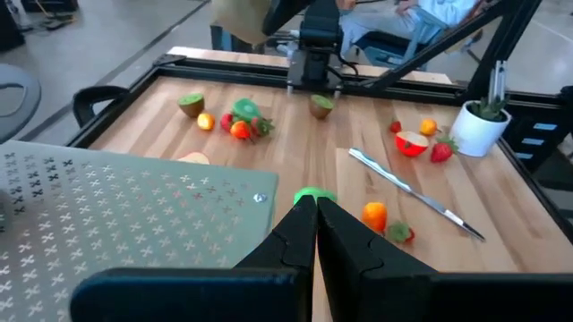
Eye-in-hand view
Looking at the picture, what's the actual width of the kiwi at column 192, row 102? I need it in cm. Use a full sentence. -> The breadth of the kiwi at column 192, row 102 is about 4.3 cm.
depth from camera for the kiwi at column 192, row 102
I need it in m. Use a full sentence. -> The kiwi at column 192, row 102 is at a depth of 0.535 m.
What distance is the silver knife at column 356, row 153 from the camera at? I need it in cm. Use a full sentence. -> The camera is separated from the silver knife at column 356, row 153 by 49.2 cm.
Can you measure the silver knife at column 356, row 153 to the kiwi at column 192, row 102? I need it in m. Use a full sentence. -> Taking depth into account, the silver knife at column 356, row 153 and the kiwi at column 192, row 102 are 0.312 m apart.
